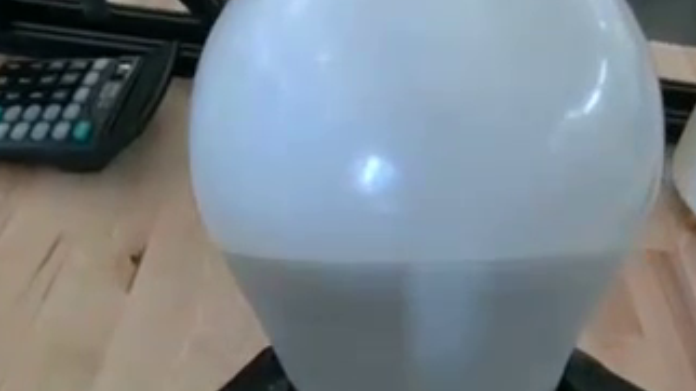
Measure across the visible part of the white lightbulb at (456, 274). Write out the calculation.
Physical size ~ 4.2 cm
Edge pixels: (234, 274), (614, 274)
Size in the image = 614 - 234 = 380 px
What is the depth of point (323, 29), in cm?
6.8
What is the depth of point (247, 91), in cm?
7.1
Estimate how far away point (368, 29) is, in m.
0.067
